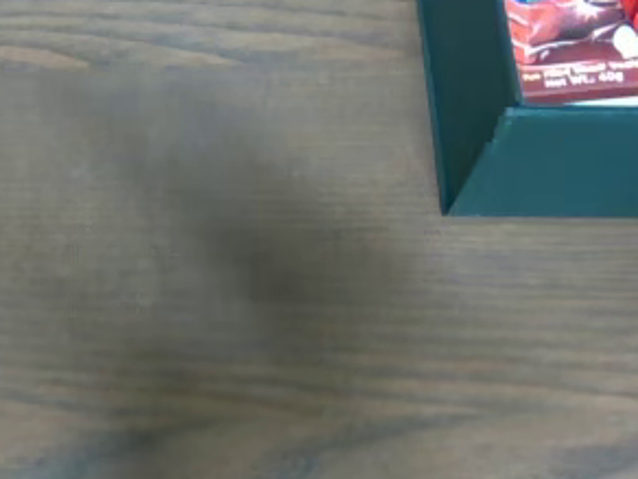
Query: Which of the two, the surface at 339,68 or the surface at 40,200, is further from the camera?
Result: surface at 339,68
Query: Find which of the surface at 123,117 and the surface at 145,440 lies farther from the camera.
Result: surface at 123,117
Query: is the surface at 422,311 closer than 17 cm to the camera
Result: no
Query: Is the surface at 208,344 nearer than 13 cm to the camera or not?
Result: no
